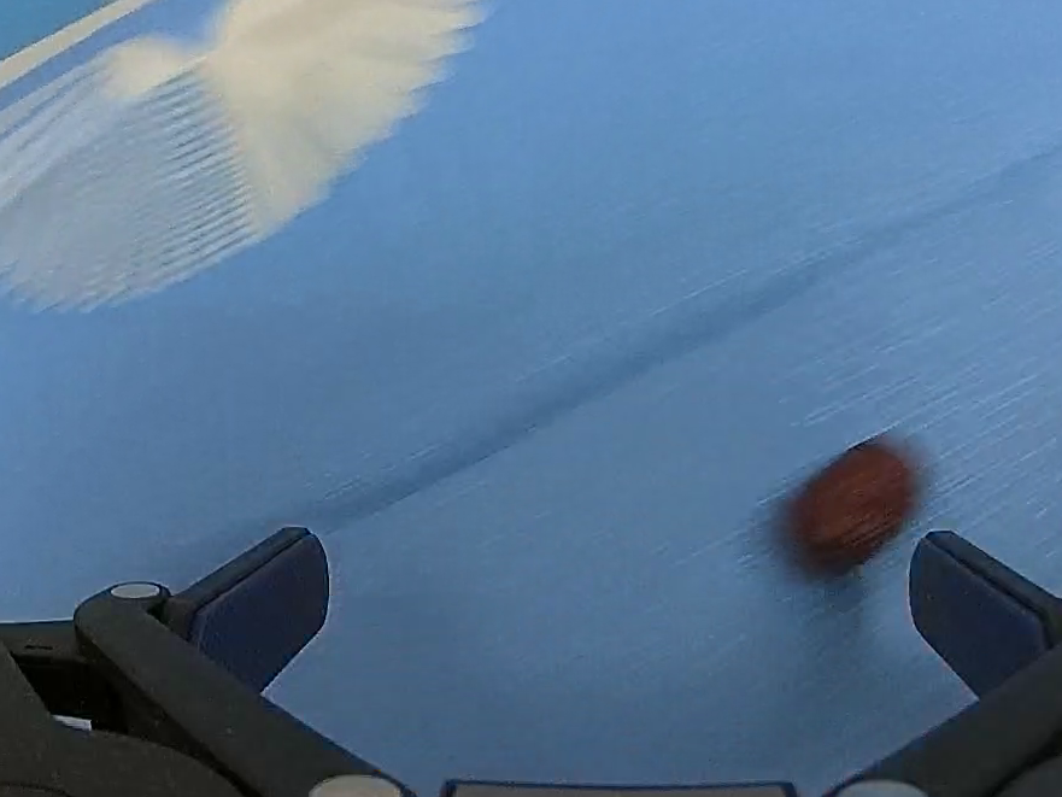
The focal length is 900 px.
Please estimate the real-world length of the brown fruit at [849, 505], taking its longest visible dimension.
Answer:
Measured along its longest side, the brown fruit at [849, 505] is about 3.4 centimeters.
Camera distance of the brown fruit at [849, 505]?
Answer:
The distance between the camera and the brown fruit at [849, 505] comes out to 17.3 centimeters.
